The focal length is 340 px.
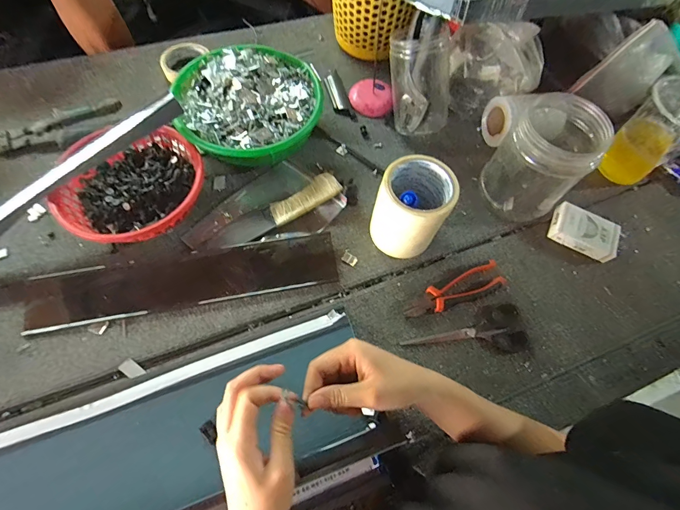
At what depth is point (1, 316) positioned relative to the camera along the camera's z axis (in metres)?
0.450

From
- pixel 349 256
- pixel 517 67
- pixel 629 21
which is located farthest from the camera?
pixel 629 21

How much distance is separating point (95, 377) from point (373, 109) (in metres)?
0.596

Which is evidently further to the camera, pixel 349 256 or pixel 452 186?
pixel 349 256

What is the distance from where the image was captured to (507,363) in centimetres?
45.7

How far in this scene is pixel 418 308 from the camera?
466mm

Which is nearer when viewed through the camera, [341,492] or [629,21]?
[341,492]

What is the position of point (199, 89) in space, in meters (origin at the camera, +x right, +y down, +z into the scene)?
(-0.222, -0.261, 0.538)

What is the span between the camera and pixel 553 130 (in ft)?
1.691

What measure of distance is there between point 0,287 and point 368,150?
580mm

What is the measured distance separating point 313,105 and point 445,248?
1.001 feet

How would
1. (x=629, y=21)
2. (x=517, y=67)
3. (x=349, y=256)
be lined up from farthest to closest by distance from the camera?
(x=629, y=21) → (x=517, y=67) → (x=349, y=256)

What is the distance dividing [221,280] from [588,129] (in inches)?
21.62

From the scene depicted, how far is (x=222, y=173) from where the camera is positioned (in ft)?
1.827

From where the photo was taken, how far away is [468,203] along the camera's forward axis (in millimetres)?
556

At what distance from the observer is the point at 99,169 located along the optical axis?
52.0 centimetres

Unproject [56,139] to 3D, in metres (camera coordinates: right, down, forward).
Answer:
(-0.472, -0.192, 0.568)

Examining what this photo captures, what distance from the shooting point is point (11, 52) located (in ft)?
4.165

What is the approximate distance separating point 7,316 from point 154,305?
19.1 cm

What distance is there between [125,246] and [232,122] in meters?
0.237

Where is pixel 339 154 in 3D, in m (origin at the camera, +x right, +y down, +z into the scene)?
(0.000, -0.175, 0.592)

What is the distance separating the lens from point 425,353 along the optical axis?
1.490ft

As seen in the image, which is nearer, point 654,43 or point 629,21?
point 654,43
